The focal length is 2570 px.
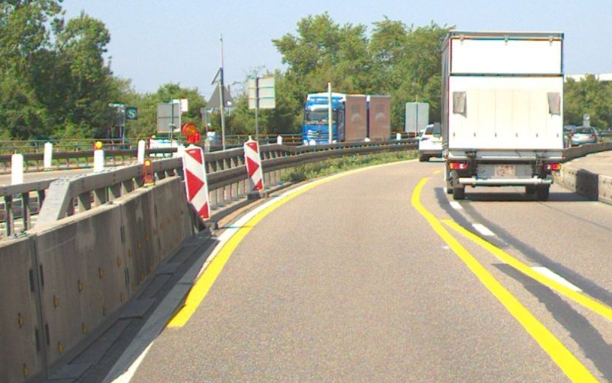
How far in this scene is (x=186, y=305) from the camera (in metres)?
22.1

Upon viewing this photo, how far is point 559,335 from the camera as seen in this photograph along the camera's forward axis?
1926cm

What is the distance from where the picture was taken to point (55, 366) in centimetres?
1479

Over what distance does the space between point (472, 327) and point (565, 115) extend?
30.8m

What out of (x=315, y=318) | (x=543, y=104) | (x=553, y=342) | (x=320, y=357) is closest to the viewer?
(x=320, y=357)

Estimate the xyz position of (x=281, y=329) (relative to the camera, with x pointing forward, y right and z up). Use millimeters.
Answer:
(19580, -180, -1038)

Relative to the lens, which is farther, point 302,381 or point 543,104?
point 543,104

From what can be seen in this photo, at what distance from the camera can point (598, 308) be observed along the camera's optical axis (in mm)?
21801

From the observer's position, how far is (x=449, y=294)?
2368 centimetres

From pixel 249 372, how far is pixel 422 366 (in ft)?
3.86

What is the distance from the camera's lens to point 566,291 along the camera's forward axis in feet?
79.4

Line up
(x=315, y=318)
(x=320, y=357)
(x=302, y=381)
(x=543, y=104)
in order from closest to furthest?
(x=302, y=381), (x=320, y=357), (x=315, y=318), (x=543, y=104)

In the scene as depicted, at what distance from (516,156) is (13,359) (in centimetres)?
3728

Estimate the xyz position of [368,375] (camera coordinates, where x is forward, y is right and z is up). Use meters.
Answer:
(15.99, 0.39, -1.13)

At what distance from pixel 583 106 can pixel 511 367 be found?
112 ft

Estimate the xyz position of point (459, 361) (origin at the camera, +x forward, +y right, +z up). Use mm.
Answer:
(16714, 1002, -1099)

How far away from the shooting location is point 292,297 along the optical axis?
2334 centimetres

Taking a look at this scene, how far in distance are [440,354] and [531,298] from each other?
5.61 m

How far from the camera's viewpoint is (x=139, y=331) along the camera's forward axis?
1952 cm

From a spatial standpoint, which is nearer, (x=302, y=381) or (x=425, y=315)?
(x=302, y=381)

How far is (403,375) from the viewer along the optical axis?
15929mm

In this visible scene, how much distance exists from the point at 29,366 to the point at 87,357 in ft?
5.64

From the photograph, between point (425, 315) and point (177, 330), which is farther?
point (425, 315)
